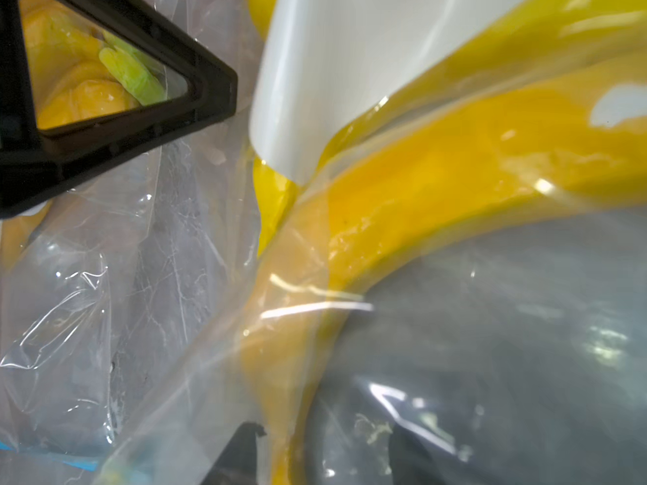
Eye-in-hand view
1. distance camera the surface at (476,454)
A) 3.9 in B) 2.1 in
A
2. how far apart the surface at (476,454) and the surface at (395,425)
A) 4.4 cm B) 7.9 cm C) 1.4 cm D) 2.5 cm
D
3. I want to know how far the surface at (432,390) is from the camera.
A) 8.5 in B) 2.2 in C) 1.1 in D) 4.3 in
D
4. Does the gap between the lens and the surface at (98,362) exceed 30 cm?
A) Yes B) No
B
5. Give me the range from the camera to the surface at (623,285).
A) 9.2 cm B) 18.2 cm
A
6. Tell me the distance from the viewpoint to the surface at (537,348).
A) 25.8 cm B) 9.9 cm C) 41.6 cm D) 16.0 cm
B
